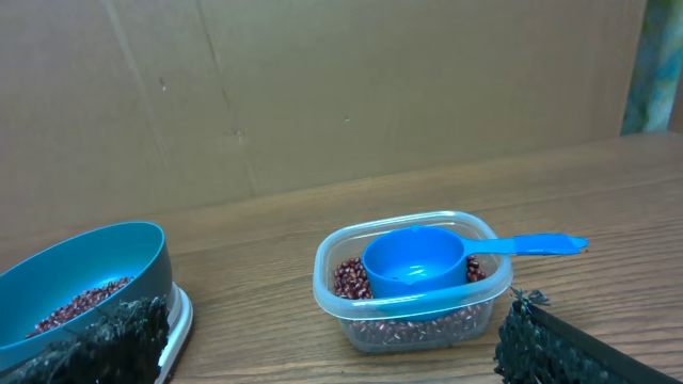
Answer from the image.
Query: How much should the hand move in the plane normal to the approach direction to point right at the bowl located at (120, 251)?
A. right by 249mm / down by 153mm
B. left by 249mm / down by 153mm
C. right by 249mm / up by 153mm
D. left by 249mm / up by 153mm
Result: B
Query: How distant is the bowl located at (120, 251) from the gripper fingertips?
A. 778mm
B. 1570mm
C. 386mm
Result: C
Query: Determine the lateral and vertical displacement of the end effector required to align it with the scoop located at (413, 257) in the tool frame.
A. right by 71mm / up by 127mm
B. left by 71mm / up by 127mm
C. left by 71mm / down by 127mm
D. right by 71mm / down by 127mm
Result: D
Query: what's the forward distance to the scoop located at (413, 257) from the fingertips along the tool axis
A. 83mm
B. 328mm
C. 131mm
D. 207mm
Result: D
